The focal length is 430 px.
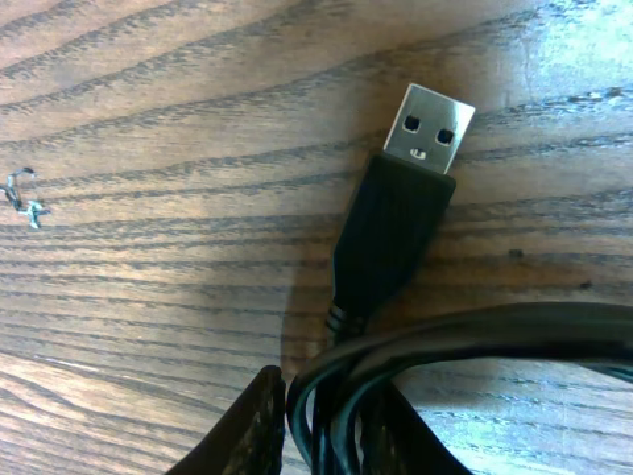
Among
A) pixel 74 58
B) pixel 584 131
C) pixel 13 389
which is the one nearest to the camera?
pixel 584 131

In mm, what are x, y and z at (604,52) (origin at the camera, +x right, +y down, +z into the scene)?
(46, -30, 67)

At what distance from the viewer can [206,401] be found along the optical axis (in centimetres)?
11.1

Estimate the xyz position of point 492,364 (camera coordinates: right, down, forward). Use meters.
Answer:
(0.036, 0.026, 0.087)

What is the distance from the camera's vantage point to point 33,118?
0.101 metres

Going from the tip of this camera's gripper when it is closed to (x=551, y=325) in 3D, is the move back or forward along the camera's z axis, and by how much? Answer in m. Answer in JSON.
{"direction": "back", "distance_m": 0.018}

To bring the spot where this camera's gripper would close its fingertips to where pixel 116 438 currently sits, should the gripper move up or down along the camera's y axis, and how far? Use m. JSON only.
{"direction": "down", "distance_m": 0.024}

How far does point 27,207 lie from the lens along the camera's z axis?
109 mm

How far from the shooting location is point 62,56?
0.094 metres

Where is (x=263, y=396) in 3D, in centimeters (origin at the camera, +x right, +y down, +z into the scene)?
(-1.0, 2.9, 7.8)

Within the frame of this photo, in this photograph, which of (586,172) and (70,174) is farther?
(70,174)

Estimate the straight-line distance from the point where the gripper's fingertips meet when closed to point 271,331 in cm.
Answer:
1.8

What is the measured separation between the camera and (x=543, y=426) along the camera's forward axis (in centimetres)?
8.7

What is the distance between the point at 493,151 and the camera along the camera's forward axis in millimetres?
75

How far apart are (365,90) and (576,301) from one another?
56mm

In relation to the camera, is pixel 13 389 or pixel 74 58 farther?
pixel 13 389

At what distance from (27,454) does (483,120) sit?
0.165 metres

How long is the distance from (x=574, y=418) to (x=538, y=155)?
0.055 m

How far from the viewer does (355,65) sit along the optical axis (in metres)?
0.078

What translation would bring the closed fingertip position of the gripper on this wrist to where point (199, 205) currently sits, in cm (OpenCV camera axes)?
(-2.7, -4.1, 0.0)

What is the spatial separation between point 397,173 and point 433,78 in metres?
0.018

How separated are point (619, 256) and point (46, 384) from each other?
0.148 metres

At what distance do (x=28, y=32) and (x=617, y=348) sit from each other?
0.135m

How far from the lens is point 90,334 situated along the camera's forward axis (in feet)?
0.379

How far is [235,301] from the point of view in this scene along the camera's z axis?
10.0cm

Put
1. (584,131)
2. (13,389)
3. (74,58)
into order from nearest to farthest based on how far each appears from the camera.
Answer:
(584,131)
(74,58)
(13,389)

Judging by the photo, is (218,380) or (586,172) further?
(218,380)
